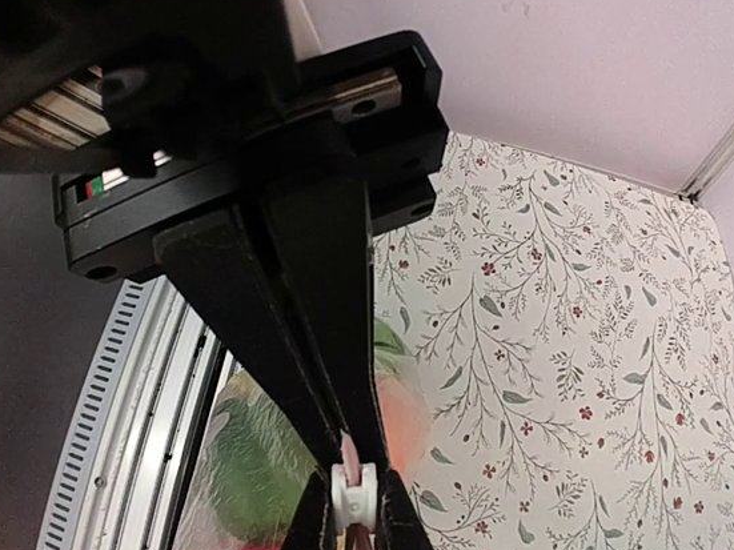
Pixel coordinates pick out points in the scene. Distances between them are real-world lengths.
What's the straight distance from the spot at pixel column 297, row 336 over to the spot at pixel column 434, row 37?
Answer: About 60.4 centimeters
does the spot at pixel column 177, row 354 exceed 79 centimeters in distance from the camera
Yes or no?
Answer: No
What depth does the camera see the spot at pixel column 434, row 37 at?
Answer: About 57.7 centimeters
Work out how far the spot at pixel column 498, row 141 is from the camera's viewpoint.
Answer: About 71.9 centimeters
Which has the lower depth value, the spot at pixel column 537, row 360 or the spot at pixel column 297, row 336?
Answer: The spot at pixel column 297, row 336
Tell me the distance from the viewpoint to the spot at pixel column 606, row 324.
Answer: About 51.7 centimeters
